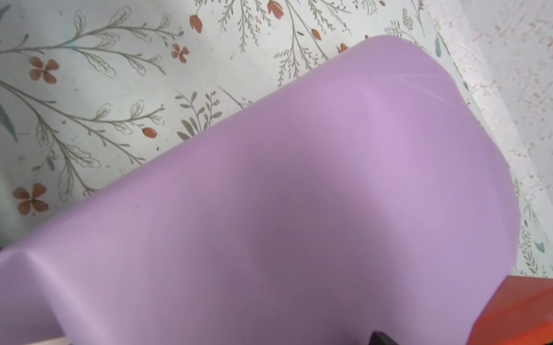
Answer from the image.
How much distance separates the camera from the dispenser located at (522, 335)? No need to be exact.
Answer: Approximately 21 cm
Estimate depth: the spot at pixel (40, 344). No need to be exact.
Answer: Approximately 10 cm
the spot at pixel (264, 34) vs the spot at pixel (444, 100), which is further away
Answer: The spot at pixel (264, 34)
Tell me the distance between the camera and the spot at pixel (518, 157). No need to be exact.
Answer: Approximately 43 cm
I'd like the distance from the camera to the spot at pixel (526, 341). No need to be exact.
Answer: Approximately 21 cm
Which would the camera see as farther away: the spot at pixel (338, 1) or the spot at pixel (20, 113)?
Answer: The spot at pixel (338, 1)
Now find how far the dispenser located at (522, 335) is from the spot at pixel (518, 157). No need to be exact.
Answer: Approximately 30 cm
